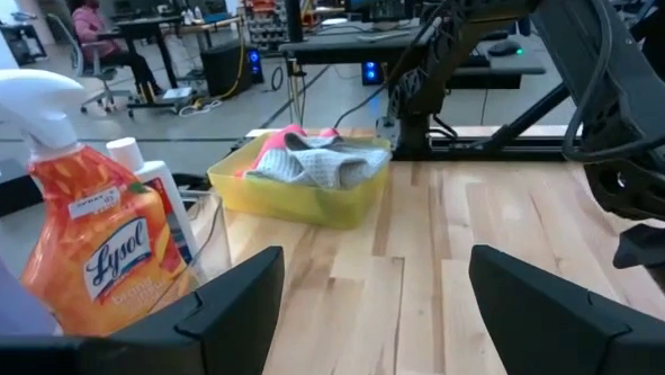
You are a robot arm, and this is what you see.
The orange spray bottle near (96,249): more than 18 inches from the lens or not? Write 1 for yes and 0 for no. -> 0
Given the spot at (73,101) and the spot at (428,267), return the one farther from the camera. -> spot at (428,267)
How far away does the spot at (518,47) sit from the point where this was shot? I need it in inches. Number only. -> 45.5
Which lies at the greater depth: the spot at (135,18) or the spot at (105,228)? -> spot at (135,18)
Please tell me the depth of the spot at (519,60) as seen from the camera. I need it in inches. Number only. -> 41.8
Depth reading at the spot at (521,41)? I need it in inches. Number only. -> 50.3
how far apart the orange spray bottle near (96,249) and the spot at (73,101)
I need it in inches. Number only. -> 4.7
